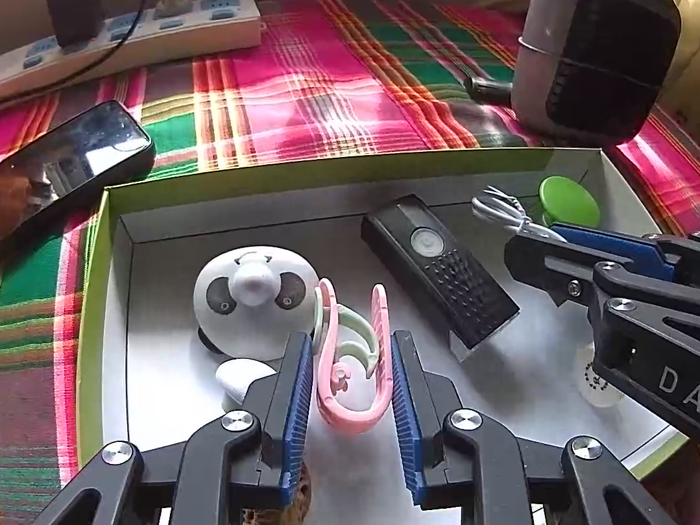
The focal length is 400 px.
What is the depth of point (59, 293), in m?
0.140
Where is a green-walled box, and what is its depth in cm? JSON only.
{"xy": [284, 171], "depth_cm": 14.9}
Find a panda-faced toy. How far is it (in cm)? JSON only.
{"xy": [252, 294], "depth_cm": 12.7}
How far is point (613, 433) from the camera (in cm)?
12.5
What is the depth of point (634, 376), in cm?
7.0
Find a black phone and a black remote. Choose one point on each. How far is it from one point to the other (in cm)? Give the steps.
Black phone: pixel (31, 184), depth ~ 16.2 cm
Black remote: pixel (440, 275), depth ~ 13.9 cm
Gap across the image ~ 20.5 cm
Depth gap = 16.2 - 13.9 = 2.3 cm
Straight-line distance = sqrt(gap across the image**2 + depth gap**2) = sqrt(20.5**2 + 2.3**2) = 20.6 cm
